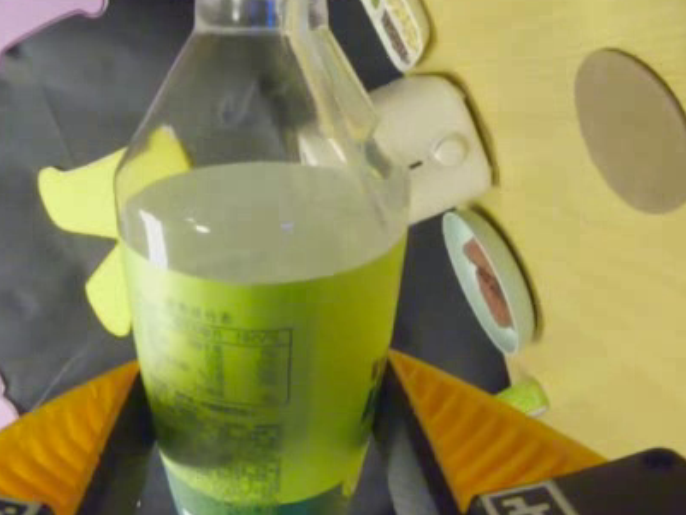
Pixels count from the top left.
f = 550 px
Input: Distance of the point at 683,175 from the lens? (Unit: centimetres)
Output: 28.3 centimetres.
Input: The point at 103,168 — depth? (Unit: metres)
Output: 0.822 metres.
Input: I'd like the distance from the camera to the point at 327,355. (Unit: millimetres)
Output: 104 millimetres.
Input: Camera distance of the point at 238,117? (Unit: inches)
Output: 3.6 inches.
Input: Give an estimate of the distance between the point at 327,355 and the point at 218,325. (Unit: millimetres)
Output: 22 millimetres.
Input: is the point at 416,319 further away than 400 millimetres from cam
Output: Yes.
